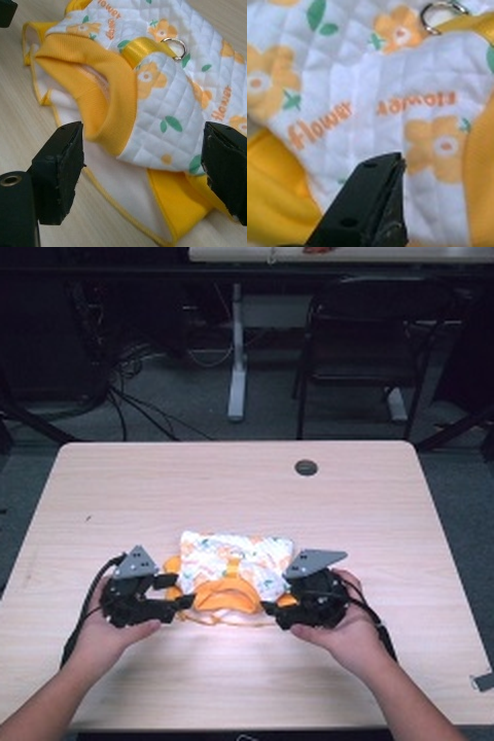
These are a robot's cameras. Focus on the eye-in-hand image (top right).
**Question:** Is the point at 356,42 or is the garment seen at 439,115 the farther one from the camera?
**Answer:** the point at 356,42

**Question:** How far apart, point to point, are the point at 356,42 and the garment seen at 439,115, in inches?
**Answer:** approximately 2.1 in

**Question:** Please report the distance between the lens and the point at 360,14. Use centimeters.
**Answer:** approximately 18.8 cm

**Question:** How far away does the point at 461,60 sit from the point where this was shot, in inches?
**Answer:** approximately 6.5 in

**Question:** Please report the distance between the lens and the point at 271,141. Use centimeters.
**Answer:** approximately 16.5 cm

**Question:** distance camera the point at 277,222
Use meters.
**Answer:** approximately 0.146 m

